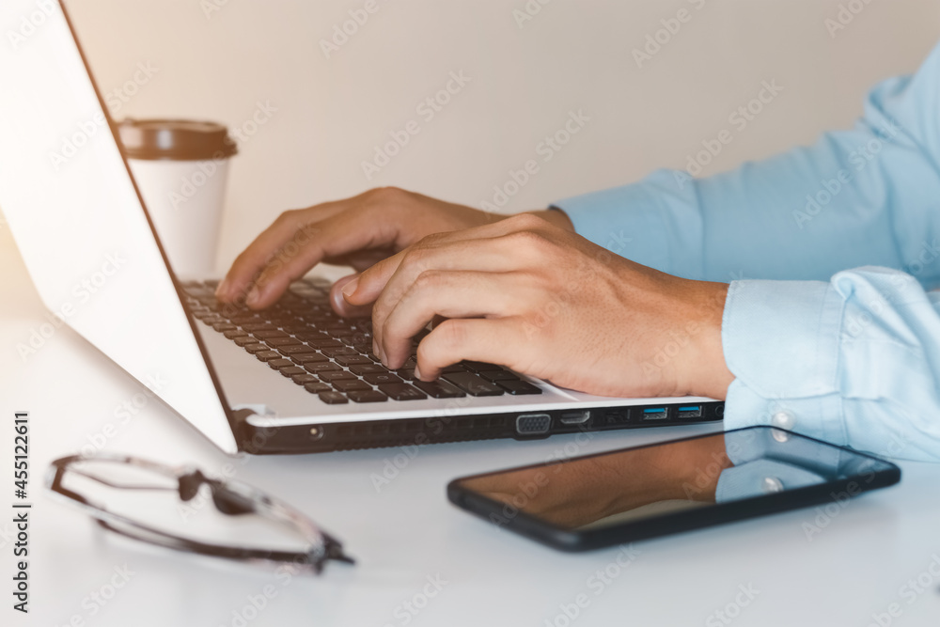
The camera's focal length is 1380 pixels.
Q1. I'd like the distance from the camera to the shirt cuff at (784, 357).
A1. About 554 mm

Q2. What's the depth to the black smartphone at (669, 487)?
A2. About 480 mm

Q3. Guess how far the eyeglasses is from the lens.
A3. About 466 mm

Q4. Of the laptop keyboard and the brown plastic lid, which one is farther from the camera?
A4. The brown plastic lid

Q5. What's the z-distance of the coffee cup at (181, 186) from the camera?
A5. About 888 mm

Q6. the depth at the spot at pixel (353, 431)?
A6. About 514 mm

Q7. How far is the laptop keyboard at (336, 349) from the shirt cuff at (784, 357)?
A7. About 203 mm

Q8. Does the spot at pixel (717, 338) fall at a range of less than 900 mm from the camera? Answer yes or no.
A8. Yes

